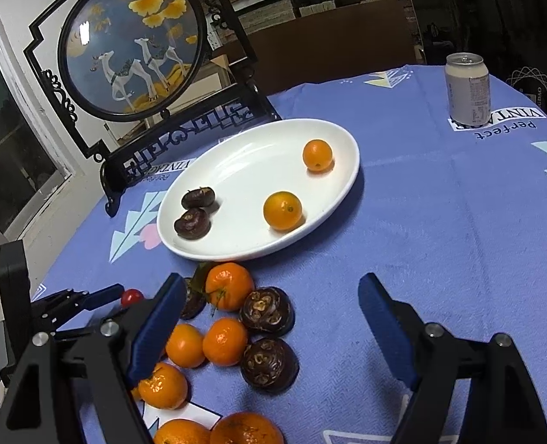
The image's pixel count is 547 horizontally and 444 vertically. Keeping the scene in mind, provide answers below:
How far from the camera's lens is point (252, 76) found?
44.5 centimetres

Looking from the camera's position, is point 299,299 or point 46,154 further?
point 46,154

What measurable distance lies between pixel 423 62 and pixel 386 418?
3.741 ft

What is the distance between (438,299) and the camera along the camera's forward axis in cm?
16.0

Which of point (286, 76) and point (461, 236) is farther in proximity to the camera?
point (286, 76)

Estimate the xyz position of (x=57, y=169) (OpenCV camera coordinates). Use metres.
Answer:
(-1.185, -0.265, 1.082)

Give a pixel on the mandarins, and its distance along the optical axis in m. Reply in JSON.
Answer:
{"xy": [224, 341], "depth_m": 0.172}

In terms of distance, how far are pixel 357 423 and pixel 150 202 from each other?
440 millimetres

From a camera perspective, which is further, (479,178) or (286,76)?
(286,76)

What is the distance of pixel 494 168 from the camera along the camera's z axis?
20.5 centimetres

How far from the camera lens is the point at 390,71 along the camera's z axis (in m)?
0.465

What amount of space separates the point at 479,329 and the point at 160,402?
0.233 metres

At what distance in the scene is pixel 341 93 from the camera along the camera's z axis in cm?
46.4

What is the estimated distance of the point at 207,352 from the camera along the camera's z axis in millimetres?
175

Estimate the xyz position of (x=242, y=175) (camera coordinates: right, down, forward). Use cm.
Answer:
(-4.3, -6.5, 36.5)

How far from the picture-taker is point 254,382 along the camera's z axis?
0.155 metres

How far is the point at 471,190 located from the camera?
8.10 inches

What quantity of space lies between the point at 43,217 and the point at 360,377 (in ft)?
4.730
